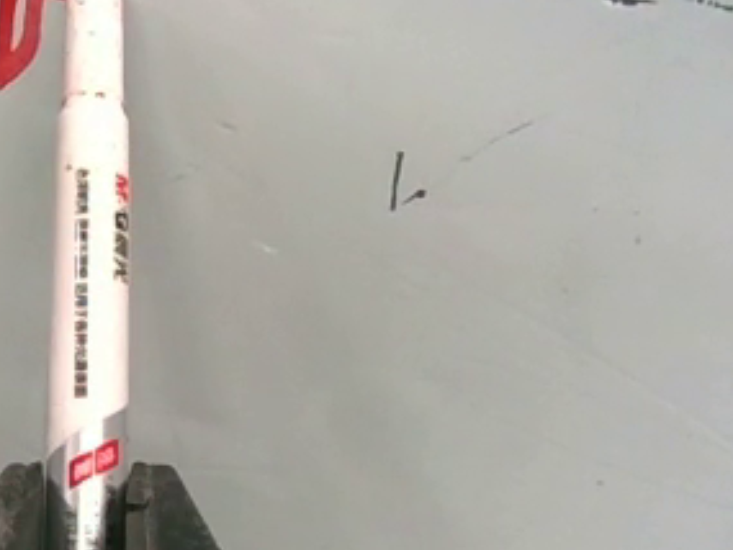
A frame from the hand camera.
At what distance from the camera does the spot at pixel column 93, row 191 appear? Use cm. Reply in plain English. The estimated depth of the spot at pixel column 93, row 191 from the camera is 13.9 cm.
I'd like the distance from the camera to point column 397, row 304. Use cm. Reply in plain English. The camera depth at point column 397, row 304 is 18.0 cm.
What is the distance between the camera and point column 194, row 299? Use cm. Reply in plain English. From the lens, point column 194, row 299 is about 18.8 cm away.
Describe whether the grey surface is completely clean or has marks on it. Has some marks on it
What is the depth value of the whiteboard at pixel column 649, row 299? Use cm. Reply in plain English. From the viewpoint of this photo, the whiteboard at pixel column 649, row 299 is 17.1 cm away.
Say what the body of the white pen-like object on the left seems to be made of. Plastic
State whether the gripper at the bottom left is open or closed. Closed around an object
